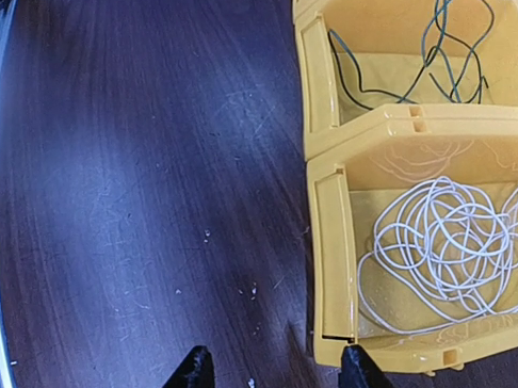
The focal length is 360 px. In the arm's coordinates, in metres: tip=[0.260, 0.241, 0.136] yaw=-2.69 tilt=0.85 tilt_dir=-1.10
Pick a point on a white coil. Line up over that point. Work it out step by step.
White coil: at (439, 261)
Going straight down, the gripper lands at: (281, 346)
Offset right in the picture ≈ 0.100 m
Offset up in the picture ≈ 0.045 m
Picture right, in the arm's axes = (cos(yaw), sin(yaw)) = (cos(-2.69), sin(-2.69)) = (-0.900, -0.436)
Picture up, in the arm's axes = (-sin(yaw), cos(yaw)) = (0.436, -0.900)
Move = offset right × picture right + offset up × picture up = 0.100 × (-0.900, -0.436) + 0.045 × (0.436, -0.900) = (-0.070, -0.084) m
New position = tip + move = (0.260, 0.241) + (-0.070, -0.084) = (0.190, 0.157) m
Distance to move = √((-0.070)² + (-0.084)²) = 0.109 m
Already lined up (within 0.02 m)? 0.109 ≥ 0.02, so no
